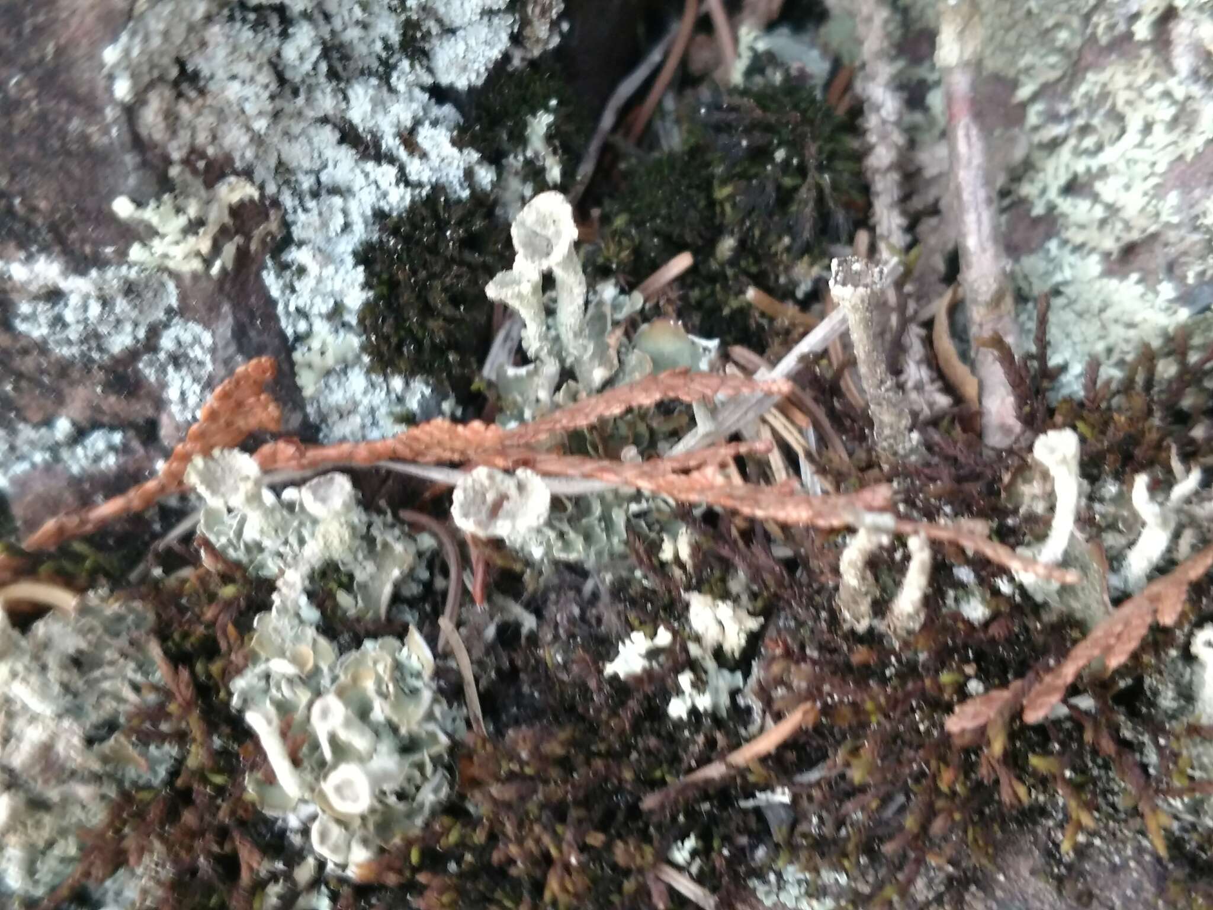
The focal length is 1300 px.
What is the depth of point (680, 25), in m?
0.107
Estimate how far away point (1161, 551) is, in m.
0.078
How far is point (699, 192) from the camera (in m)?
0.097
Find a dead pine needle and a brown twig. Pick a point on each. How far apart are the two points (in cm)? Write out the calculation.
Dead pine needle: at (739, 755), depth ~ 8.2 cm
Brown twig: at (494, 439), depth ~ 8.5 cm
Difference in the image plane ~ 2.5 cm
Depth difference = 8.5 - 8.2 = 0.3 cm
Distance = sqrt(difference in the image plane**2 + depth difference**2) = sqrt(2.5**2 + 0.3**2) = 2.5 cm
